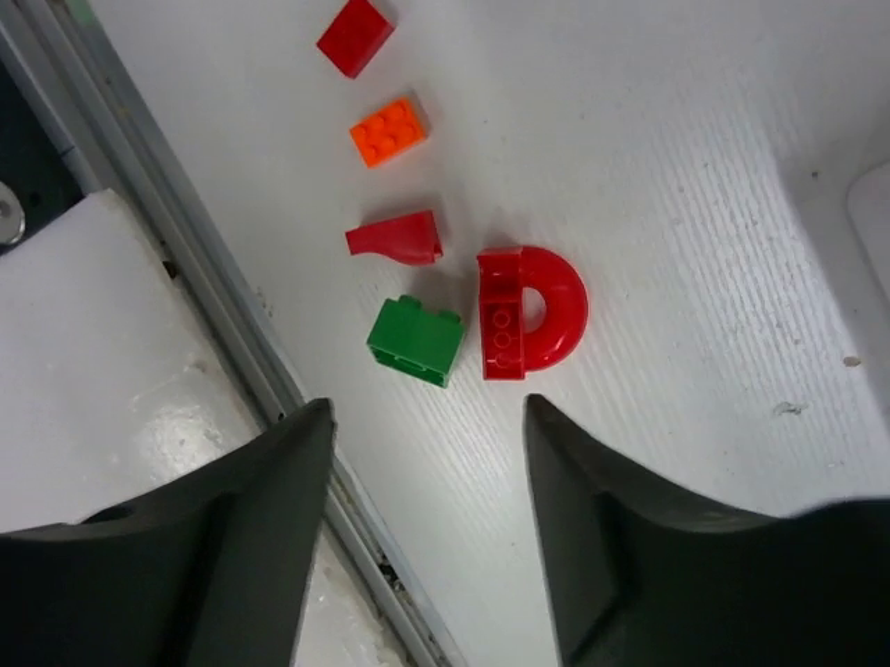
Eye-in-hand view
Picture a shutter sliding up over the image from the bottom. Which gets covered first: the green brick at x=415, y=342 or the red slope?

The green brick

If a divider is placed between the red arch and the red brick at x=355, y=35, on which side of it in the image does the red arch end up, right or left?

Right

